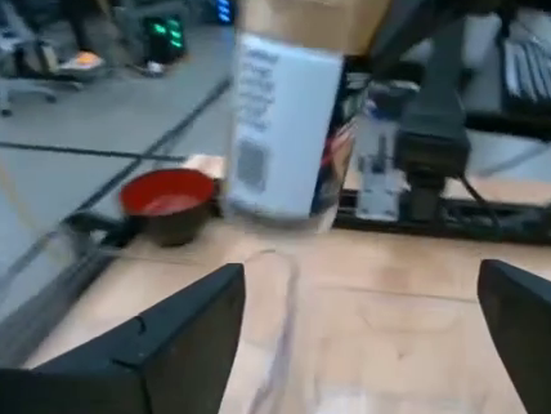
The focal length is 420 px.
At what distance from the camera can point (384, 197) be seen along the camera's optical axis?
550mm

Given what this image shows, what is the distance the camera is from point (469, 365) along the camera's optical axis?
1.166 ft

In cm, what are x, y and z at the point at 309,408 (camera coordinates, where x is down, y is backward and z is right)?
(16.2, -33.5, 2.8)

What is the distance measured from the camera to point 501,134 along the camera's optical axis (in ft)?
2.368

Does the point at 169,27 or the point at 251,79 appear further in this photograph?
the point at 169,27

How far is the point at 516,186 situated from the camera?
0.602 m

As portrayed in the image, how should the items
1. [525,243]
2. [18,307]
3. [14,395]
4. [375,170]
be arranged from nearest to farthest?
[14,395], [18,307], [525,243], [375,170]

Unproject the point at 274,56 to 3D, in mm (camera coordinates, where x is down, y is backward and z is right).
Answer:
(-55, -151, 0)

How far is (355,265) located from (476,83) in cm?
56.7

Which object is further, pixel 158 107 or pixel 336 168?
pixel 158 107

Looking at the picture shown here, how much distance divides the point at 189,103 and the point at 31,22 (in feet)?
4.840

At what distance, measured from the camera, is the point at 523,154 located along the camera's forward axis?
69.0 cm

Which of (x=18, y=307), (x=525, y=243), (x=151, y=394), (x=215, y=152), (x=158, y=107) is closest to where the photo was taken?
(x=151, y=394)

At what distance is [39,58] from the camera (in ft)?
12.224

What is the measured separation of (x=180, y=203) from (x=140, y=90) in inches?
137.65

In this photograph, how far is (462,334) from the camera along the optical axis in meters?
0.384

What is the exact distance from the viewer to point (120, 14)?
159.78 inches

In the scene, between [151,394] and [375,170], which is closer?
[151,394]

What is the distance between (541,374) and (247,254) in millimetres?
437

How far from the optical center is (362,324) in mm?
404

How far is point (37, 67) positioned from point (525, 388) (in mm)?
4406

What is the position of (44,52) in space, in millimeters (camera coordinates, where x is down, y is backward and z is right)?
(-1303, -3696, -1929)
